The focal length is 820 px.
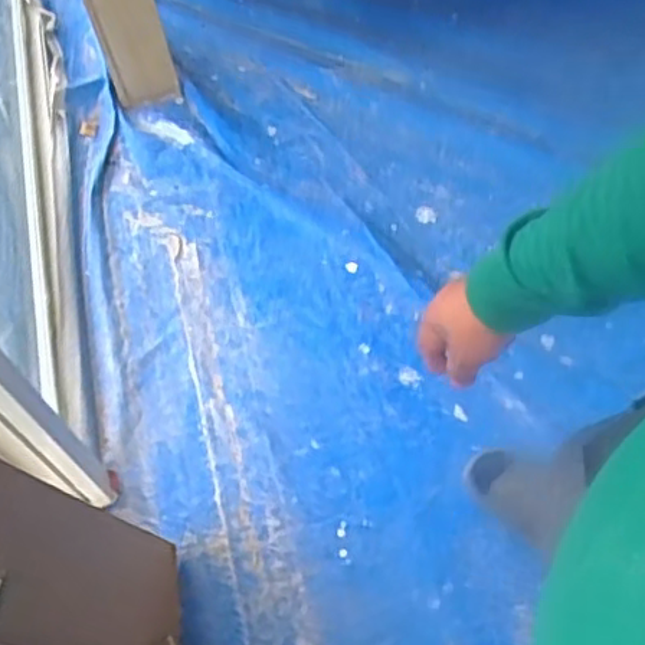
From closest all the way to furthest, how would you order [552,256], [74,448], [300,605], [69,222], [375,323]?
[552,256] < [74,448] < [300,605] < [375,323] < [69,222]

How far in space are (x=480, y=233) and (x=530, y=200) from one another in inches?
4.55

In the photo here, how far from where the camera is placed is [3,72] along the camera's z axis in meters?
1.745

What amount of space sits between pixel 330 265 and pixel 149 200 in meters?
0.431

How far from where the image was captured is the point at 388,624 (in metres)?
1.317

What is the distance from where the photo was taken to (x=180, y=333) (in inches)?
61.77

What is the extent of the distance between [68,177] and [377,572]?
105.9 centimetres

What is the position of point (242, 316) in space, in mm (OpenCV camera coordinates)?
(-153, -13, 1572)

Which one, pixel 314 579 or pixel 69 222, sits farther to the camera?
pixel 69 222

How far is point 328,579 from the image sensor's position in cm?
135.3

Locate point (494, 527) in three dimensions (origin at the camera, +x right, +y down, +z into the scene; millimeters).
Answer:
(276, 329, 1360)

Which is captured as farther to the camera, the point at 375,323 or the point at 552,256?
the point at 375,323

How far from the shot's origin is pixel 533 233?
0.542 m

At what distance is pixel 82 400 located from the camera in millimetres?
1500

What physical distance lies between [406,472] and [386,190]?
0.593 metres

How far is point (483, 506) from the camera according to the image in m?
1.375

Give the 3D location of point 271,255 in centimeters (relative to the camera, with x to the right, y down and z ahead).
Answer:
(-10.1, -13.3, 162.2)

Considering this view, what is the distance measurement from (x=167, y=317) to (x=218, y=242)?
192 millimetres

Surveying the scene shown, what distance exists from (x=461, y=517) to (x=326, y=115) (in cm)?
93.6

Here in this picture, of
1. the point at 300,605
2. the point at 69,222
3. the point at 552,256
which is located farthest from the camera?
the point at 69,222

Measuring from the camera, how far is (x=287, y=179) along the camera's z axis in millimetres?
1721

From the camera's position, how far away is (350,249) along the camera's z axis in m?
1.617

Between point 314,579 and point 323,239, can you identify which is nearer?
point 314,579
